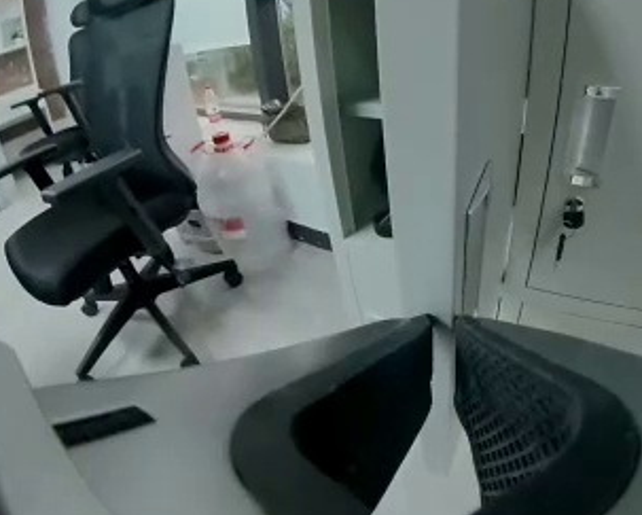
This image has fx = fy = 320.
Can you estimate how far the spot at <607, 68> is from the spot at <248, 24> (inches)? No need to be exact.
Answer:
The distance is about 61in.
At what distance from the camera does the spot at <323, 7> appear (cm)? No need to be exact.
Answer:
I'd say 33cm.
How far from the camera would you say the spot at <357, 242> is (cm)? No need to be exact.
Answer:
53cm from the camera.
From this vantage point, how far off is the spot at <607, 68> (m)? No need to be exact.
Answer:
It's about 0.16m away.
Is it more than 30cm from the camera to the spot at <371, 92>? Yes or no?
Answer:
Yes.
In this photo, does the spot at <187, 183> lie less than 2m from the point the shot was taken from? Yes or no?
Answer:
Yes.
